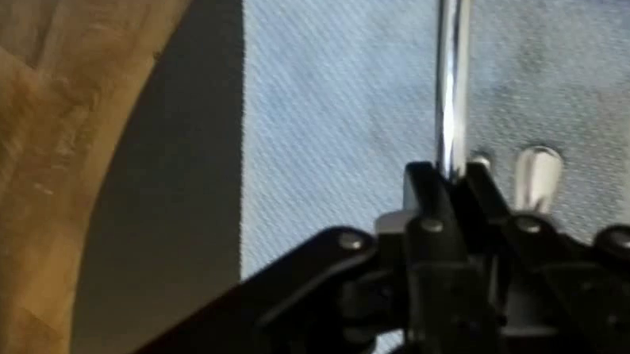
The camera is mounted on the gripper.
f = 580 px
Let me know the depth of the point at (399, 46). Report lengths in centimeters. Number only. 28.8
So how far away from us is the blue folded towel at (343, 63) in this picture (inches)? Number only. 11.8
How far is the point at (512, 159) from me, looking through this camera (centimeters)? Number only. 28.4
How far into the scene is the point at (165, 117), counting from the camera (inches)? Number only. 14.1
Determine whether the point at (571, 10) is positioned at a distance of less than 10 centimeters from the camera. No
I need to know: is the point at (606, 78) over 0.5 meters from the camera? No
